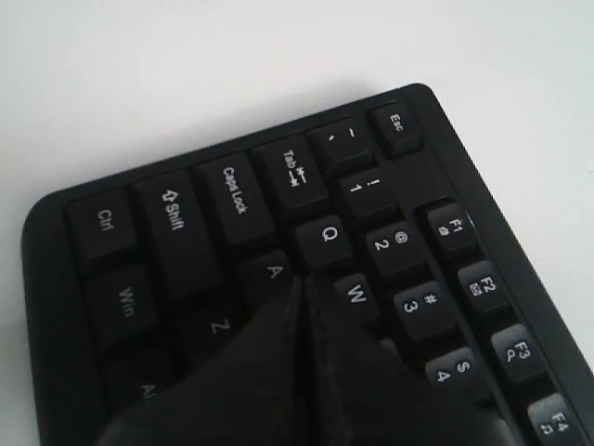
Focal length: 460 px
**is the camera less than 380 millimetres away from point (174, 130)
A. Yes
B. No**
A

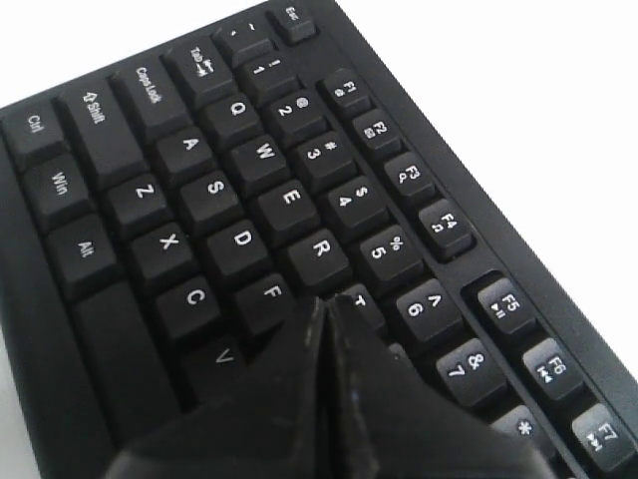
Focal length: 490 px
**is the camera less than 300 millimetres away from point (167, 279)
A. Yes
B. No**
A

